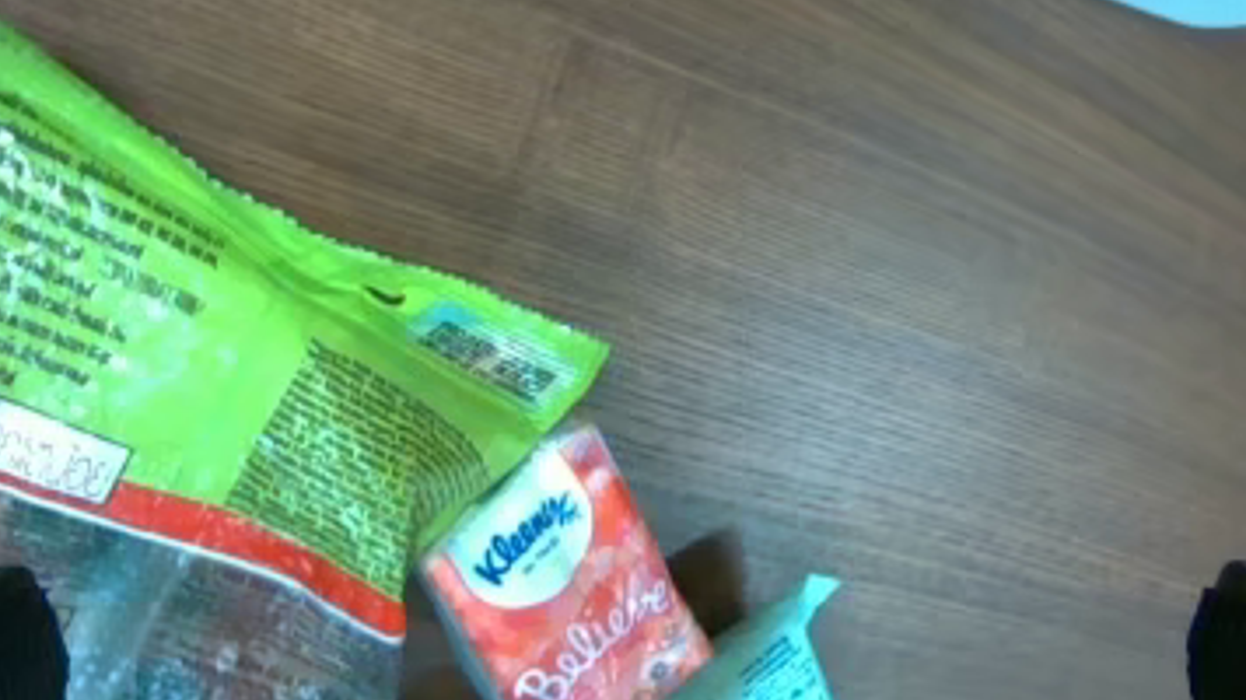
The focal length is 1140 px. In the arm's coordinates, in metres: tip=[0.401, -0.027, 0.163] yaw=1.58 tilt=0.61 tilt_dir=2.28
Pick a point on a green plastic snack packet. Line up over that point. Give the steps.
Green plastic snack packet: at (159, 400)
Going straight down, the gripper lands at: (286, 351)
Gap right in the picture ~ -0.023 m
Gap up in the picture ~ -0.008 m
Picture right, in the arm's axes = (cos(yaw), sin(yaw)) = (cos(1.58), sin(1.58)) = (-0.009, 1.000)
Picture up, in the arm's axes = (-sin(yaw), cos(yaw)) = (-1.000, -0.009)
Move = gap right * picture right + gap up * picture up = -0.023 * (-0.009, 1.000) + (-0.008) * (-1.000, -0.009) = (0.008, -0.023) m
New position = tip + move = (0.401, -0.027) + (0.008, -0.023) = (0.409, -0.050) m
Length of the move = sqrt(0.008**2 + (-0.023)**2) = 0.024 m
Lined up to begin with (within 0.02 m)? 0.024 >= 0.02, so no
